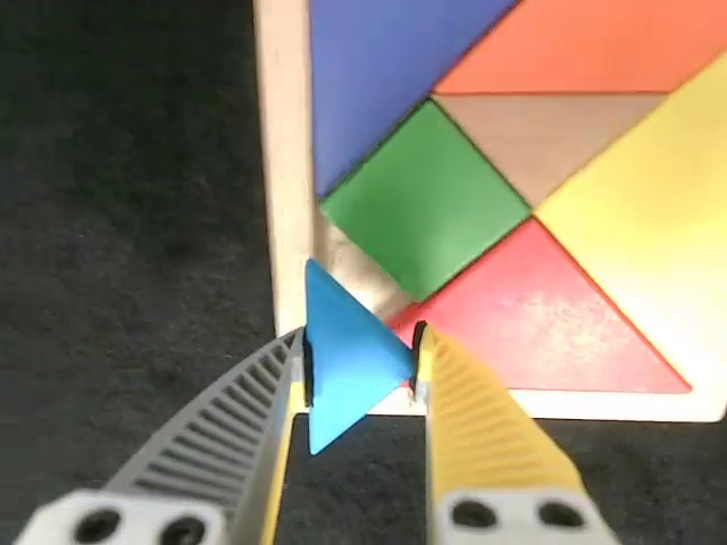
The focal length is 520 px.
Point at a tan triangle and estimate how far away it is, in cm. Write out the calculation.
Position in the image: (546, 131)
Opposite edges: (550, 94), (551, 192)
Size in the image = sqrt((551 - 550)^2 + (192 - 94)^2) = 98 px
Real size: about 2.1 cm
Depth = focal length * real size / size in the image = 520 * 2.1 / 98 = 11.1 cm
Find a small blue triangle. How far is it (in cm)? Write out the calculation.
Position in the image: (341, 380)
Opposite edges: (306, 357), (413, 353)
Size in the image = sqrt((413 - 306)^2 + (357 - 353)^2) = 107 px
Real size: about 2.4 cm
Depth = focal length * real size / size in the image = 520 * 2.4 / 107 = 11.7 cm
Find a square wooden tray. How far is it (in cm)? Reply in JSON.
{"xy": [285, 170], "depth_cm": 12.3}
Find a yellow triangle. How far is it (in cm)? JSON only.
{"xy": [649, 215], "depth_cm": 11.9}
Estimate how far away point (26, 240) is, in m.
0.139
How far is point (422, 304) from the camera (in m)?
0.132
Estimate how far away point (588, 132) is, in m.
0.112
